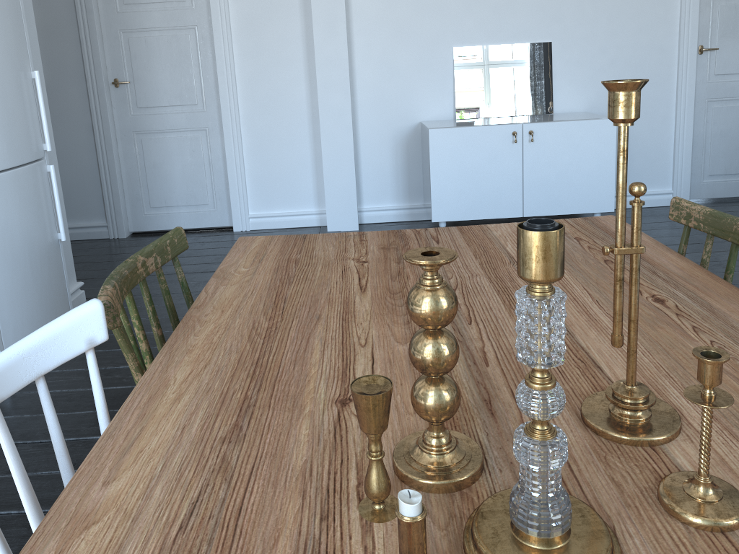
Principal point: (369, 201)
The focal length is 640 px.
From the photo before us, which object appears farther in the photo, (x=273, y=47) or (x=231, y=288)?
(x=273, y=47)

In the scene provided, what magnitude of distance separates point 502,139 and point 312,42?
1.50 meters

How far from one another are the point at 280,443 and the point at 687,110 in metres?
4.60

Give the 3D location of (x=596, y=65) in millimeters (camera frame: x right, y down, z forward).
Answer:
(1616, -969, 4525)

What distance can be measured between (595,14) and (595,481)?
14.2 ft

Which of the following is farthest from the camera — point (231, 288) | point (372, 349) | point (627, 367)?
point (231, 288)

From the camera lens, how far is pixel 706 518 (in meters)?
0.59

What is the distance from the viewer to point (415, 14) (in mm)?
4435

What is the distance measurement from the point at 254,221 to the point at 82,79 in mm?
1563

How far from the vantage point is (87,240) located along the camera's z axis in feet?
15.4

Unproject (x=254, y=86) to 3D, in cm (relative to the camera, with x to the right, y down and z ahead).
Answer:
(-82, -82, 452)

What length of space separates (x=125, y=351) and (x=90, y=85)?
12.9 feet

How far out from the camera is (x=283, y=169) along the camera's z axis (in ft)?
15.2

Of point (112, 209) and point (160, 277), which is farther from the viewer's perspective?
point (112, 209)

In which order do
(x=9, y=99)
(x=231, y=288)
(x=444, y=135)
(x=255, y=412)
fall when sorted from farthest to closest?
(x=444, y=135)
(x=9, y=99)
(x=231, y=288)
(x=255, y=412)

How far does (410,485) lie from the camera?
67 cm

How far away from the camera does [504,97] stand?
14.8 feet

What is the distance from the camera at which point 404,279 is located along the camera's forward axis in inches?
52.0

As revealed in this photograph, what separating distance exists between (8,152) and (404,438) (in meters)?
2.44

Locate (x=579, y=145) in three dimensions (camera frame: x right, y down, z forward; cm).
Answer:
(135, -36, 408)

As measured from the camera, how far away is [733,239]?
4.14 ft

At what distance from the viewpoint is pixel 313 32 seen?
425 cm

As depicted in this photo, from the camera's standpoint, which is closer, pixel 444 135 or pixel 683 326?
pixel 683 326
